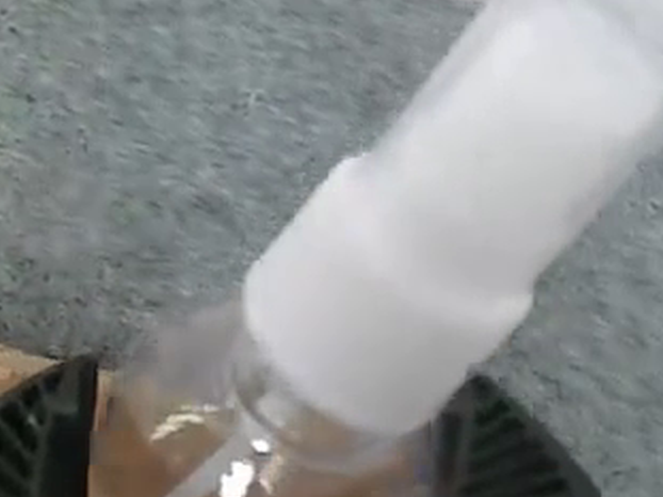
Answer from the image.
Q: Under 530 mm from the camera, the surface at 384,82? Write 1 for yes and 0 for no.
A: 1
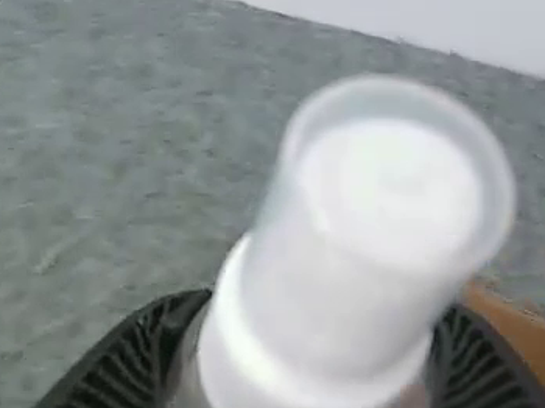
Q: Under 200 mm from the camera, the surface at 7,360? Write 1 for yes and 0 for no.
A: 0
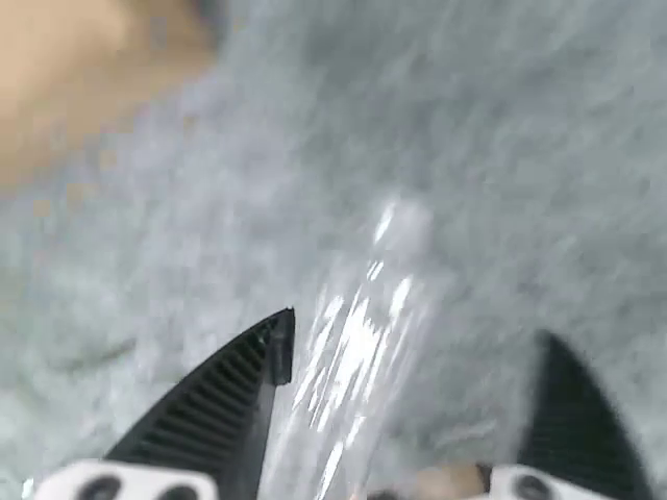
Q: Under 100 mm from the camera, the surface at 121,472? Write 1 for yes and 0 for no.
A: 1
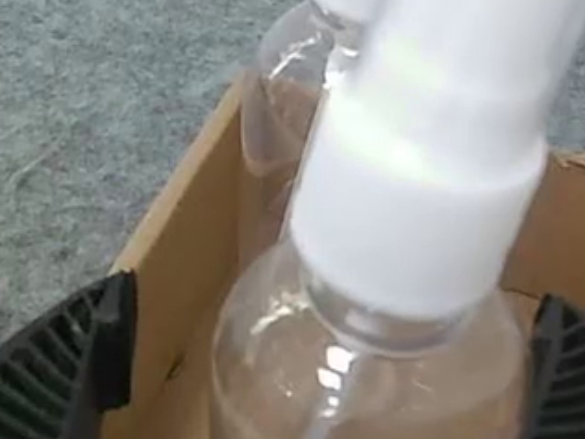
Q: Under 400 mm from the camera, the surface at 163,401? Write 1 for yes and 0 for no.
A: 1
